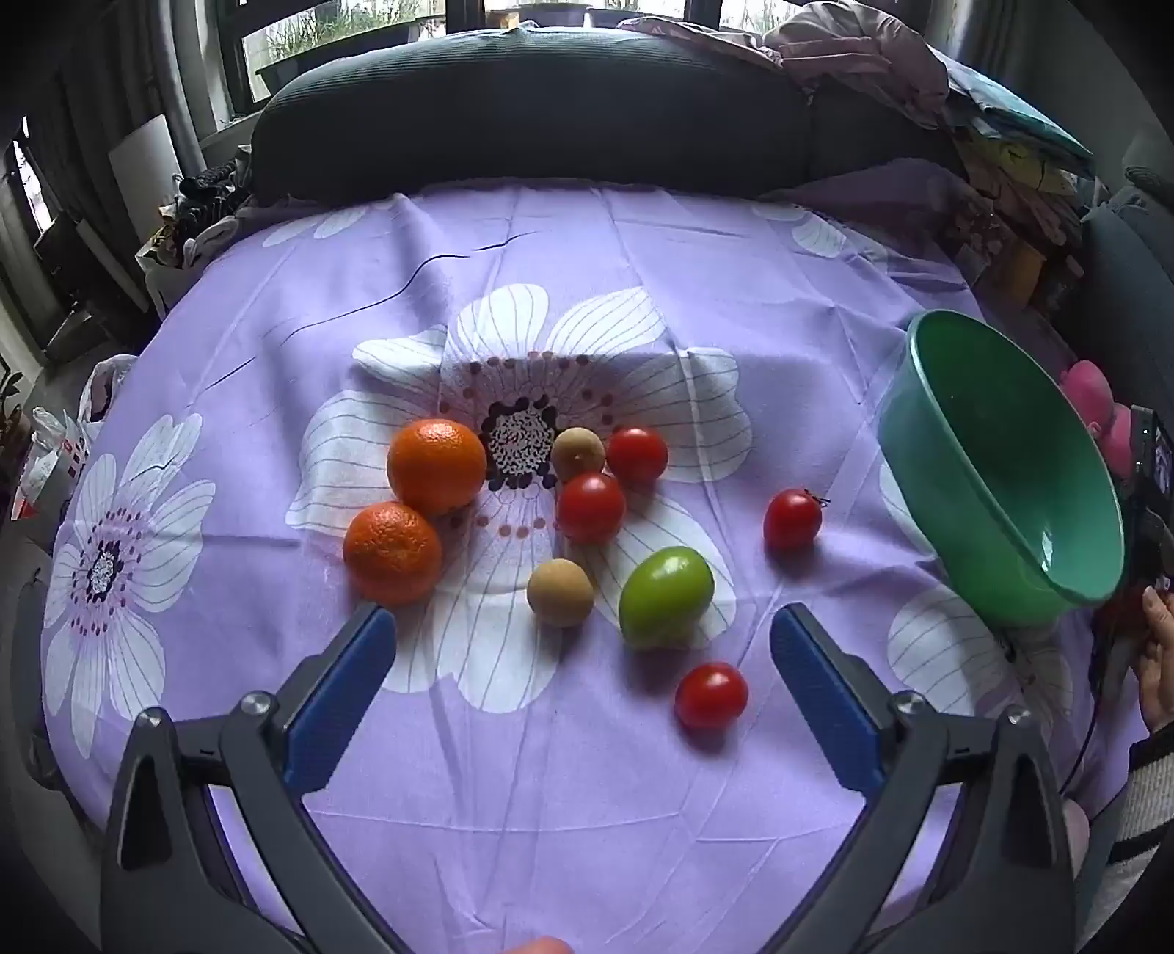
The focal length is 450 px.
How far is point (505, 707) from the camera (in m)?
0.15
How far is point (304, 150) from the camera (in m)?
0.38
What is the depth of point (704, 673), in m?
0.15
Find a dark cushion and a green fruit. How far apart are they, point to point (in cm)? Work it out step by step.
Dark cushion: at (527, 104), depth ≈ 38.2 cm
Green fruit: at (666, 594), depth ≈ 15.9 cm
Difference in the image plane ≈ 48.6 cm
Depth difference = 38.2 - 15.9 = 22.3 cm
Straight-line distance = sqrt(difference in the image plane^2 + depth difference^2) = sqrt(48.6^2 + 22.3^2) = 53.5 cm
